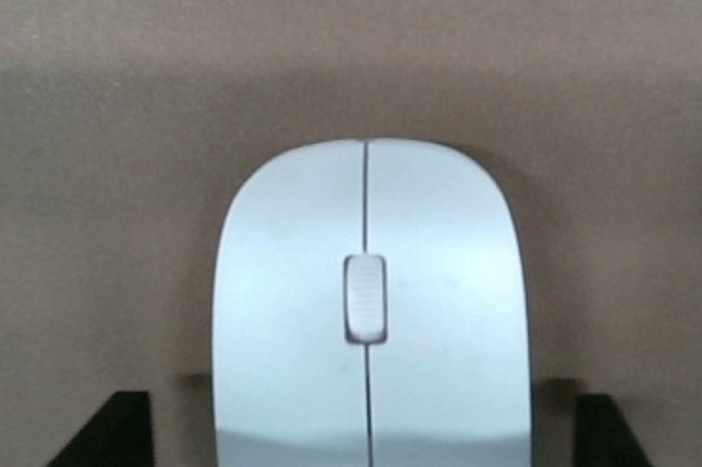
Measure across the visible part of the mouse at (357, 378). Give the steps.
Physical span ≈ 5.5 cm
Endpoints: (212, 378), (528, 378)
Span in pixels = 528 - 212 = 316 px
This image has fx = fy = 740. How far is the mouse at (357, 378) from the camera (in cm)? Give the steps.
Distance = focal length * physical span / span in pixels = 740 * 5.5 / 316 = 12.9 cm
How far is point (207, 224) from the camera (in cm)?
14.6
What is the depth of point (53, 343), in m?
0.151
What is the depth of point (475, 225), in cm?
12.7
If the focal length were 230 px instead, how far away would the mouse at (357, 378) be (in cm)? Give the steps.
Distance = focal length * physical span / span in pixels = 230 * 5.5 / 316 = 4.0 cm
